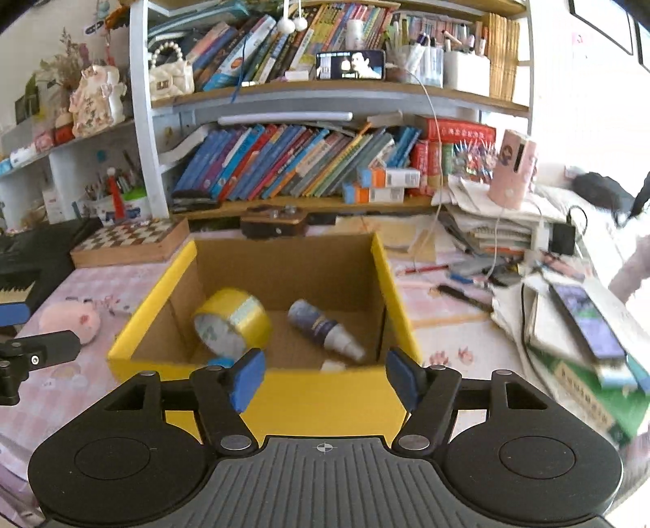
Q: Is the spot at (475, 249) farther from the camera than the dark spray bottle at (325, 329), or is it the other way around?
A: the spot at (475, 249)
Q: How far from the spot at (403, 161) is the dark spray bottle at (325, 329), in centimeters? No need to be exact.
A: 54 centimeters
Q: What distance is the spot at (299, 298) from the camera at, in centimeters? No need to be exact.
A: 41 centimeters
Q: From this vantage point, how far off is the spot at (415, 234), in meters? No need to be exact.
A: 0.62 meters
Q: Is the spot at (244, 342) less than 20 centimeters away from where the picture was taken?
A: no
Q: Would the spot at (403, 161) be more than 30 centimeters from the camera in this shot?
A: yes
